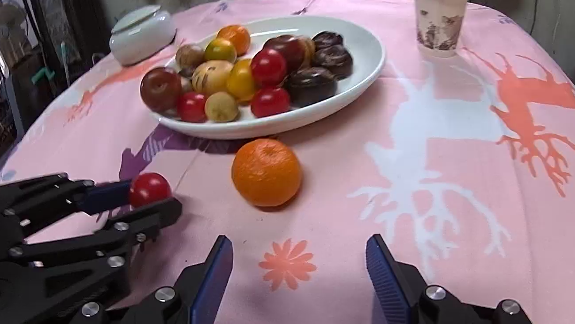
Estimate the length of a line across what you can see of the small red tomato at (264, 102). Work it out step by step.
True size ≈ 3.1 cm
Endpoints: (250, 105), (289, 97)
Size in the image = √((289 - 250)² + (105 - 97)²) = 40 px
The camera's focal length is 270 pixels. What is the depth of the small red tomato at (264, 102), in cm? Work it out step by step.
Distance from the camera = focal length × true size / size in the image = 270 × 3.1 / 40 = 20.9 cm
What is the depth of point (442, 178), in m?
0.168
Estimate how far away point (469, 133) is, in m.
0.188
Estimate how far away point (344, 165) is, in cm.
19.1
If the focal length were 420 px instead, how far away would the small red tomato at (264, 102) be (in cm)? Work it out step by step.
Distance from the camera = focal length × true size / size in the image = 420 × 3.1 / 40 = 32.5 cm
